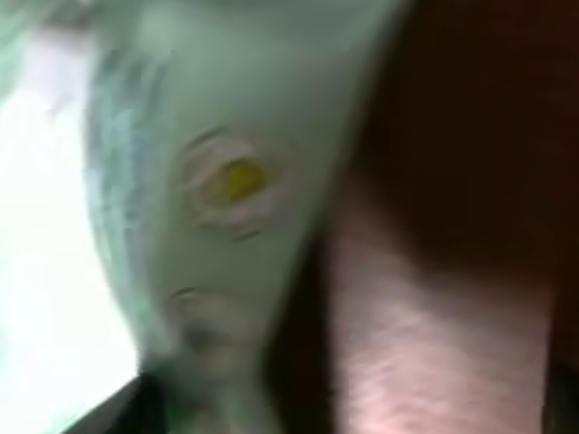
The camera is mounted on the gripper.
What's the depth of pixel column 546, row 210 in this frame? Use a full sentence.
The depth at pixel column 546, row 210 is 9 cm.
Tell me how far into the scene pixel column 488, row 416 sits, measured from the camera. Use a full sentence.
Seen from the camera, pixel column 488, row 416 lies at a depth of 10 cm.
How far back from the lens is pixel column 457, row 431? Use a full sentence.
From the viewpoint of this photo, pixel column 457, row 431 is 11 cm away.
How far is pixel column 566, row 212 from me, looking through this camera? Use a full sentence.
Along the camera's viewing axis, pixel column 566, row 212 is 9 cm out.
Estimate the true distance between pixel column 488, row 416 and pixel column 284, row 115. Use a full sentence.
The distance from pixel column 488, row 416 to pixel column 284, row 115 is 6 cm.
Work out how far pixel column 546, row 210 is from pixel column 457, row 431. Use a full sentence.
Pixel column 546, row 210 and pixel column 457, row 431 are 4 cm apart.
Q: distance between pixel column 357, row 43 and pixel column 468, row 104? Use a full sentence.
The actual distance between pixel column 357, row 43 and pixel column 468, row 104 is close to 2 cm.
